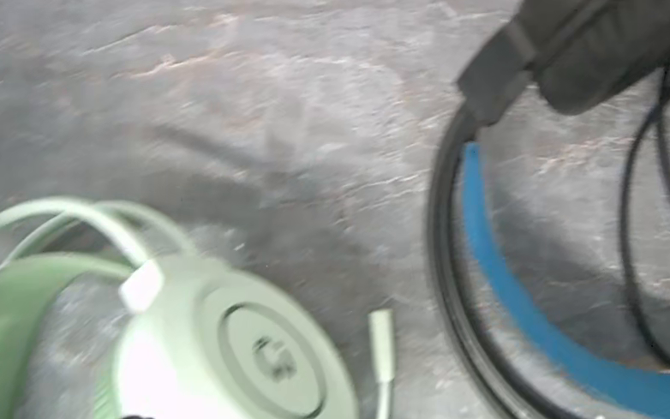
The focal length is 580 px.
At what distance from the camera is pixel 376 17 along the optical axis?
291mm

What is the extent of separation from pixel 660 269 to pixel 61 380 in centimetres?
29.8

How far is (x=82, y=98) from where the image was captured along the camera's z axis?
34.5 cm

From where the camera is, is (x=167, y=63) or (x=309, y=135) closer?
(x=309, y=135)

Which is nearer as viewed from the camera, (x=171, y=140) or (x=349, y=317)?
(x=349, y=317)

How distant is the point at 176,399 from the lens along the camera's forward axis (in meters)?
0.206

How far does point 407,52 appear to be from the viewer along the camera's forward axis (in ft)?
0.935

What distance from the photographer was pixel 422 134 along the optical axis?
28.0cm

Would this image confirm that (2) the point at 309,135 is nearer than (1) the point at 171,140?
Yes

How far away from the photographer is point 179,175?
0.322 m

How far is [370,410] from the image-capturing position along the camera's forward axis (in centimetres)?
28.2

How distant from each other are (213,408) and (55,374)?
6.49 inches

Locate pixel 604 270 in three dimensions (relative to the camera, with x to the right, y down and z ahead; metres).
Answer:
(0.121, 0.026, 0.249)

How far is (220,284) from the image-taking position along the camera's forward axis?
24.3 centimetres

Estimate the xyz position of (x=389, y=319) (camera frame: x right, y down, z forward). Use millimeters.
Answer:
(27, 46, 277)

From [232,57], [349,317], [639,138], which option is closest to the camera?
[639,138]

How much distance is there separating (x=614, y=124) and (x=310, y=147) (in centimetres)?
15.0

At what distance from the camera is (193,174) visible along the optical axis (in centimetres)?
31.9

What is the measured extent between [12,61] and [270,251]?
19.5 centimetres

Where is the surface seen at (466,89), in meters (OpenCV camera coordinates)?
(0.054, -0.046, 0.225)

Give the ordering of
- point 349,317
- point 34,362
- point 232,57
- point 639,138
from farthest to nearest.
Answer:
point 34,362
point 232,57
point 349,317
point 639,138

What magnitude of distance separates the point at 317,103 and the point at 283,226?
6.1 cm

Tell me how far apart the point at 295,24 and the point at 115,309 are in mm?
165
